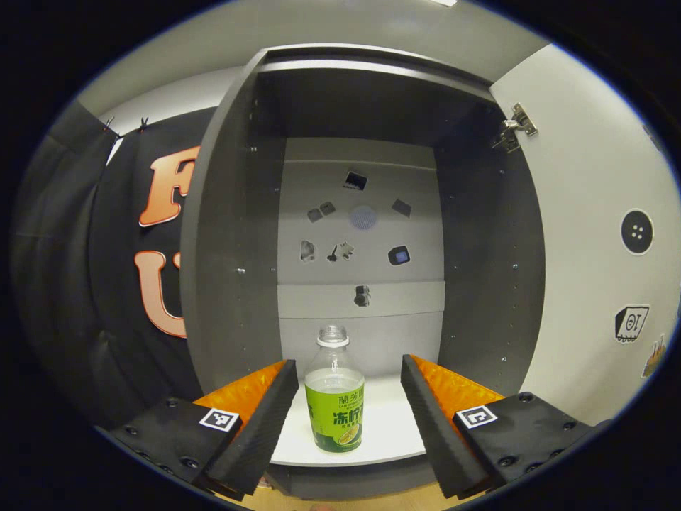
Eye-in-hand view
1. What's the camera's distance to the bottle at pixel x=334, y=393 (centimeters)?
17.5 centimeters or so.
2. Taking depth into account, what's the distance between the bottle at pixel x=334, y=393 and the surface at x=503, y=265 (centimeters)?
About 30.3 centimeters, straight-line.
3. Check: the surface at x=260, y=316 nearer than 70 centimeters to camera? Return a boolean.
true
